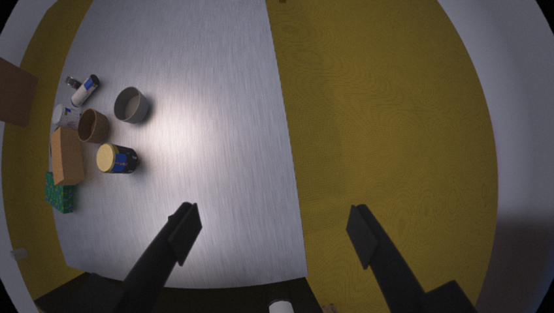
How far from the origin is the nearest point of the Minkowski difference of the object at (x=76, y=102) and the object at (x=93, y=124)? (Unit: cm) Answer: 10.6
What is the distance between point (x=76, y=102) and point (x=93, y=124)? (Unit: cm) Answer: 13.2
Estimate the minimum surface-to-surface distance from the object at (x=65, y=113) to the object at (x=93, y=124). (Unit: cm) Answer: 7.8
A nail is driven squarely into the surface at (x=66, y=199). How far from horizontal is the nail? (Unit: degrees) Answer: 3
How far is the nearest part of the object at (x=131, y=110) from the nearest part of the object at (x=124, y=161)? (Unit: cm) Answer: 6.7
